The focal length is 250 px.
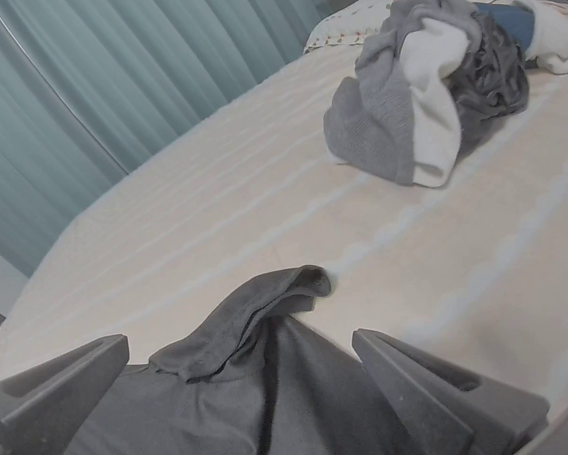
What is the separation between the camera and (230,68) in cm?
120.1

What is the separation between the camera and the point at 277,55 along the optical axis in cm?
123.6

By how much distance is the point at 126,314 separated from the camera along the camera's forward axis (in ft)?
0.893

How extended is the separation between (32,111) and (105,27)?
72.0 cm

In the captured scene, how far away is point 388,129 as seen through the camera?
0.205 m

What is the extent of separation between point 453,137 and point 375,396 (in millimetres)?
205

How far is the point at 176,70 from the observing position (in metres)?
1.116

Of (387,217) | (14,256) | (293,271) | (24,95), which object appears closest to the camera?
(293,271)

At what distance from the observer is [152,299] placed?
0.271 metres

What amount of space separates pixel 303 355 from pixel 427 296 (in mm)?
89

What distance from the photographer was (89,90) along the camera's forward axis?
3.296 ft

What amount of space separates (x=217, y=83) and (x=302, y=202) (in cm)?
129.0

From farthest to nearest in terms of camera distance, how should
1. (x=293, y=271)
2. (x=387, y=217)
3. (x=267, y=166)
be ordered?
(x=267, y=166) → (x=387, y=217) → (x=293, y=271)

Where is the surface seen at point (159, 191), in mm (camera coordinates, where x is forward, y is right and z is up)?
(568, -312, 89)

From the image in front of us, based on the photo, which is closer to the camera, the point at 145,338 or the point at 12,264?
the point at 145,338

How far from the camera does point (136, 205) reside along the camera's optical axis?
59.9 cm

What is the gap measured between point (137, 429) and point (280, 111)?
604 millimetres

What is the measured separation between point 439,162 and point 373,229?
79 millimetres

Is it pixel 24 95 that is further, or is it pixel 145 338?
pixel 24 95

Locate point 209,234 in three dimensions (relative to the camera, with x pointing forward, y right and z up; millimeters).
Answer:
(316, -97, -9)

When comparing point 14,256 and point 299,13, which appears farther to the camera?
point 14,256

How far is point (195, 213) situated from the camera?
1.248ft

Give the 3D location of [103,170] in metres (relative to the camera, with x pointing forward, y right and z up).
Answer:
(1.294, -1.153, 0.363)
